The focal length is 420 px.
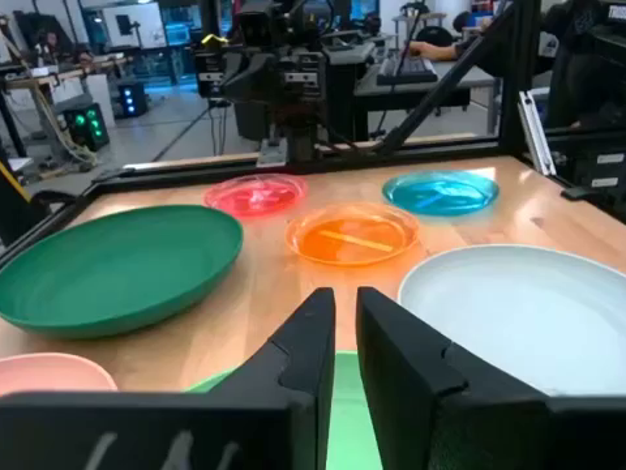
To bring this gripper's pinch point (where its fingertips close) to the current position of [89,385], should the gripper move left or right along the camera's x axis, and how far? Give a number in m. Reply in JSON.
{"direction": "left", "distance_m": 0.174}

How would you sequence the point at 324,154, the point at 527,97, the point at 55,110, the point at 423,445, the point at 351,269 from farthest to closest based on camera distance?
the point at 55,110
the point at 324,154
the point at 527,97
the point at 351,269
the point at 423,445

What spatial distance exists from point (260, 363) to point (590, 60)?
3.143ft

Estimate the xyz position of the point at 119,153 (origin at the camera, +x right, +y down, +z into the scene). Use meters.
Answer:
(-2.035, -0.856, 4.410)

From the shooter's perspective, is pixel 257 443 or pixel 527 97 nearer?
pixel 257 443

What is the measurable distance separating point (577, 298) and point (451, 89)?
46.8 centimetres

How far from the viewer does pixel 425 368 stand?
6.5cm

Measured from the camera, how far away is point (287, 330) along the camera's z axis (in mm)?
79

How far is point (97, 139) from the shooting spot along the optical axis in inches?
180.87

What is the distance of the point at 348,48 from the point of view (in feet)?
3.83

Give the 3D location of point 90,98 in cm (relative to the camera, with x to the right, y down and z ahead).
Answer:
(-243.7, -149.3, 459.1)

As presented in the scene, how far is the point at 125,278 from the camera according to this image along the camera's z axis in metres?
0.47

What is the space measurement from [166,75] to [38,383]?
546.6cm

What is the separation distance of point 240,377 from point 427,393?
2.8 centimetres

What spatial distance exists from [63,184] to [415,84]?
3678mm

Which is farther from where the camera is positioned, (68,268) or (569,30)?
(569,30)

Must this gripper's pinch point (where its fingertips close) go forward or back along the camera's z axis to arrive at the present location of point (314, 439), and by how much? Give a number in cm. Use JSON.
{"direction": "back", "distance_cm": 5.6}

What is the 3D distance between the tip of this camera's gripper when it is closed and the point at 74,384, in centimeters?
29.0

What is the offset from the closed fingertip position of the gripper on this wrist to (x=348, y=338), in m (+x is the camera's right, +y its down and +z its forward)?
(0.021, 0.067, 0.244)

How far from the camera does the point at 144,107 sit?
518.8cm

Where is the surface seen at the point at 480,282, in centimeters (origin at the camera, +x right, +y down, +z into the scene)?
(16.1, 4.6, 40.7)

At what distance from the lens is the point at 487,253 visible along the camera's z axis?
42.7cm

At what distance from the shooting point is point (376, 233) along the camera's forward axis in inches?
20.82

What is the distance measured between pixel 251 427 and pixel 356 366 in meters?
0.30

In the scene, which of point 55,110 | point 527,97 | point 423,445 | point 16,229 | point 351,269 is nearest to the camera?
point 423,445

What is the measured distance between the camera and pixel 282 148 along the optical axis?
32.58 inches

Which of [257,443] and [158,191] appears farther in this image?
[158,191]
